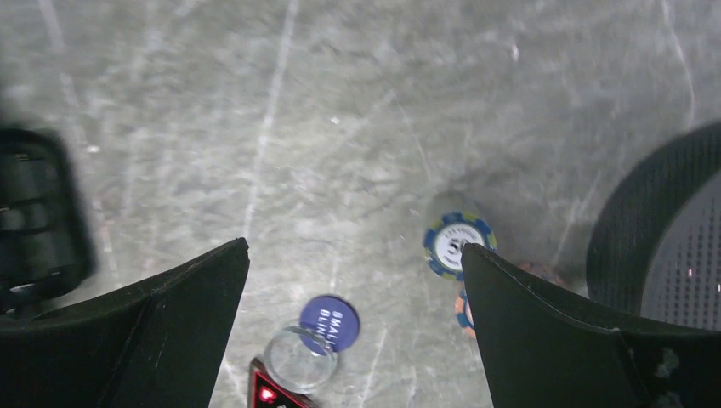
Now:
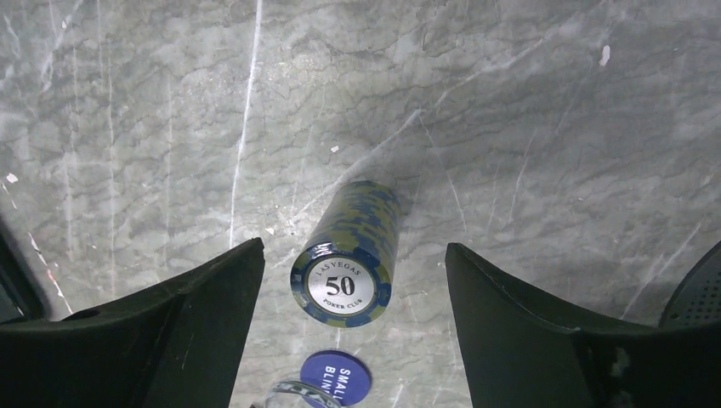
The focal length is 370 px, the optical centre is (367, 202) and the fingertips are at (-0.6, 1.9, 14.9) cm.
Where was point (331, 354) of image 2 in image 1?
[326, 297]
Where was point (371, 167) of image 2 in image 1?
[360, 132]
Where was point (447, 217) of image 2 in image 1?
[417, 171]
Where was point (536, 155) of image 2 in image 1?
[477, 121]
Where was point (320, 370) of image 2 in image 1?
[316, 314]
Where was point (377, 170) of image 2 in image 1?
[365, 135]
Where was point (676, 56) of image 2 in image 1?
[560, 51]
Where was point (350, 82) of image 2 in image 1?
[347, 72]
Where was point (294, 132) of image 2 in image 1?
[305, 107]
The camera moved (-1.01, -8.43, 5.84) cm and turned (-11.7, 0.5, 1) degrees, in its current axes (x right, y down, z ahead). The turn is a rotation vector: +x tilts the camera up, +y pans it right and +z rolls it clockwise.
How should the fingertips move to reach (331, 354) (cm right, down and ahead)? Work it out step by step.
Match in image 1: (326, 297)
Lens distortion: small
Without the rotation = (326, 297) rotated by (11.7, -0.5, -1) degrees = (325, 220)
Parallax in y = 220 - 354 = -134 px
Pixels from centre = 220 - 202 = 18 px
Depth = (focal length * move down - pixels from centre * move ahead) / parallax = (370 * (-8.43) - 18 * 5.84) / (-134) = (-3119.1 - 105.12) / (-134) = -3224.22 / (-134) = 24.1 cm
Right of the camera = (x - centre x) * depth / focal length = (331 - 367) * 24.1 / 370 = -2.3 cm
Down from the camera = (y - centre y) * depth / focal length = (354 - 202) * 24.1 / 370 = 9.9 cm
From the fingertips = (right, down, depth) - fingertips = (-2.3, 9.9, 24.1) - (-0.6, 1.9, 14.9) = (-1.7, 8.0, 9.2) cm
Between the fingers? no
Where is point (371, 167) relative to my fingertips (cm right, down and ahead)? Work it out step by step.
Match in image 1: (360, 132)
Lens distortion: small
Without the rotation = (360, 132) rotated by (11.7, -0.5, -1) degrees = (354, 50)
Parallax in y = 50 - 167 = -117 px
Pixels from centre = 50 - 202 = -152 px
Depth = (focal length * move down - pixels from centre * move ahead) / parallax = (370 * (-8.43) - (-152) * 5.84) / (-117) = (-3119.1 - (-887.68)) / (-117) = -2231.42 / (-117) = 19.1 cm
Right of the camera = (x - centre x) * depth / focal length = (371 - 367) * 19.1 / 370 = 0.2 cm
Down from the camera = (y - centre y) * depth / focal length = (167 - 202) * 19.1 / 370 = -1.8 cm
From the fingertips = (right, down, depth) - fingertips = (0.2, -1.8, 19.1) - (-0.6, 1.9, 14.9) = (0.8, -3.7, 4.2) cm
Between the fingers? no
